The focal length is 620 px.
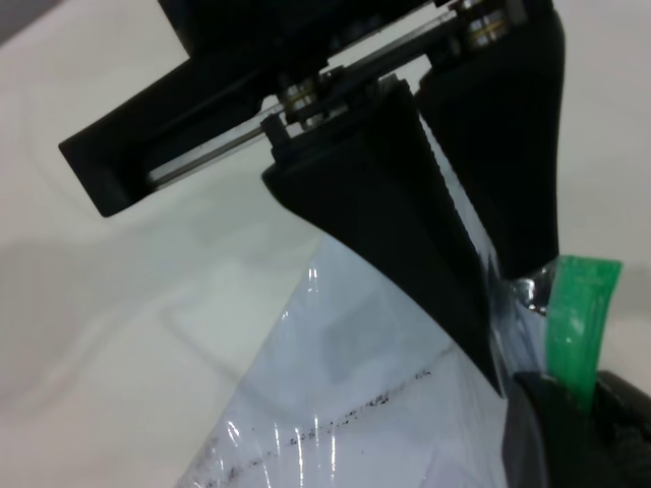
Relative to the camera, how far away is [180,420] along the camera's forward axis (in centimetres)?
31.9

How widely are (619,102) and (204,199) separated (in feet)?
0.780

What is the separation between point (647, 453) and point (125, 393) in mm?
290

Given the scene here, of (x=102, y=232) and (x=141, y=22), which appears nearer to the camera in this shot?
(x=102, y=232)

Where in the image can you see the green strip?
[578, 316]

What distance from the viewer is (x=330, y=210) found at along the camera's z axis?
0.450 ft

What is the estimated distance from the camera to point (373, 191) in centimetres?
13.4

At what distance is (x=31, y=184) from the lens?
42.9cm

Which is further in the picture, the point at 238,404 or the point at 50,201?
the point at 50,201

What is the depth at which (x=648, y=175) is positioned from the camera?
30.6 cm

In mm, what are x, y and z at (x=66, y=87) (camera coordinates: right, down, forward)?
(-187, -119, 461)

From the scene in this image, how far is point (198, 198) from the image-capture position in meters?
0.379

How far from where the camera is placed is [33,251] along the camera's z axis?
1.318ft

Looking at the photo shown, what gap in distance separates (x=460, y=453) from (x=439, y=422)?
0.052 ft

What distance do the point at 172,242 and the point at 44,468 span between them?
0.140 meters

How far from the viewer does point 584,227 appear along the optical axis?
0.996 ft

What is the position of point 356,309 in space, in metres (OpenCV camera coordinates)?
(0.019, 0.031, 0.318)

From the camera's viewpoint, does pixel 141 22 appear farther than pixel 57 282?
Yes
